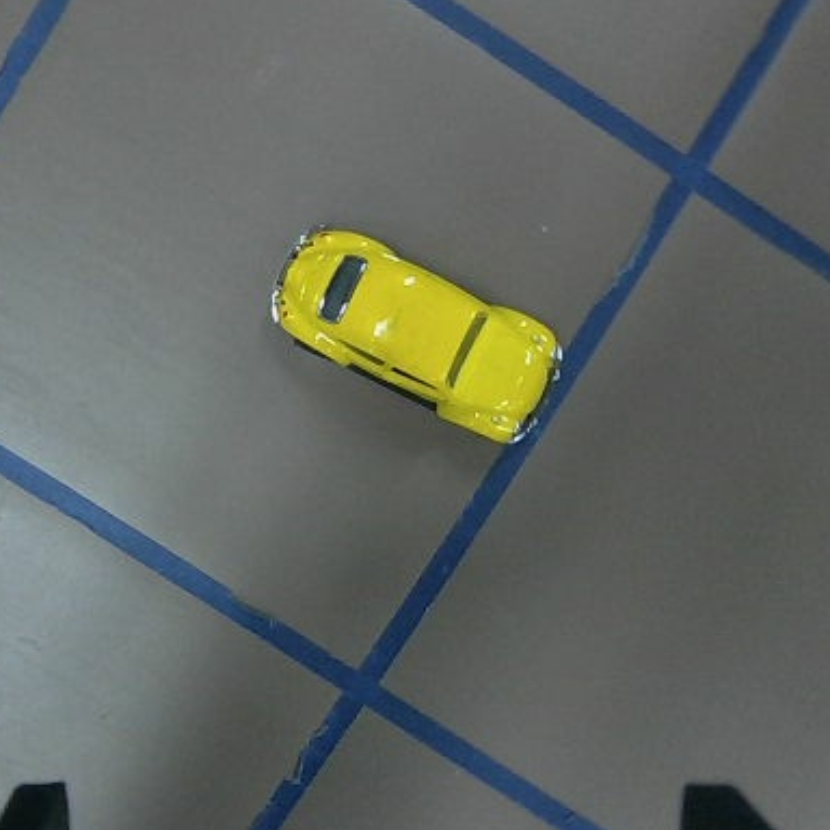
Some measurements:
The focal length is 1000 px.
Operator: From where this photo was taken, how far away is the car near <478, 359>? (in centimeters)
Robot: The distance between the lens and the car near <478, 359> is 36.7 centimeters.
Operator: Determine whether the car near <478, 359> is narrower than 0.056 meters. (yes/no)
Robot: Yes
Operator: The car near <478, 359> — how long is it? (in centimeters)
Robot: The real-world length of the car near <478, 359> comes to approximately 10.9 centimeters.
